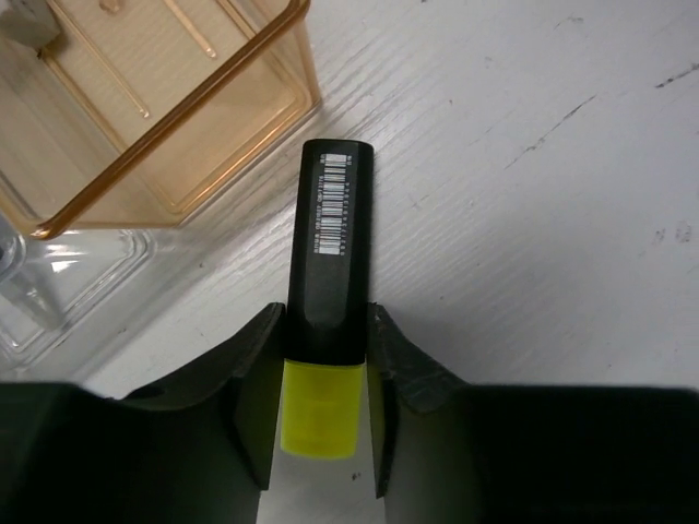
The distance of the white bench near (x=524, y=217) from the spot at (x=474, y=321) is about 4.0 cm.
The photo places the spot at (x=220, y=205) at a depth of 15.3 cm.
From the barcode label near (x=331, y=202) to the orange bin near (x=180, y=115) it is 6.0 cm.
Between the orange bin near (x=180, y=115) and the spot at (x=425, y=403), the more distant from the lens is the orange bin near (x=180, y=115).
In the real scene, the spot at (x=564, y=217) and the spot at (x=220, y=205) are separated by 12.0 cm, point to point.
